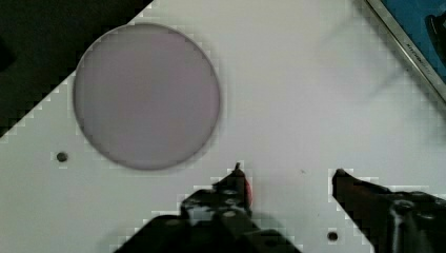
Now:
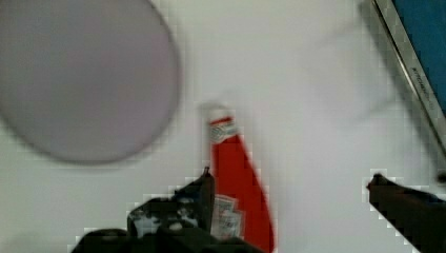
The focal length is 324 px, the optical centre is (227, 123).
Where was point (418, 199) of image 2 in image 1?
on the gripper
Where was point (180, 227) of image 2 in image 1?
on the gripper
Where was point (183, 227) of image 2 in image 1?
on the gripper
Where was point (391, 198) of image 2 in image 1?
on the gripper
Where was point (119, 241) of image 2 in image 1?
on the gripper
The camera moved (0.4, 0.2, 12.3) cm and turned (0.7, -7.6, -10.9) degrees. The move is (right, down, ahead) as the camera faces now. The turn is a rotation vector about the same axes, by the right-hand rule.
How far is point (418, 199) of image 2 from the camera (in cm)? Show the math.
In image 1: it moves with the camera, so can't triangulate
Depth by eye ~ 13.1 cm
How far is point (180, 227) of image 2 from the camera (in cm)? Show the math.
In image 1: it moves with the camera, so can't triangulate
Depth by eye ~ 10.1 cm
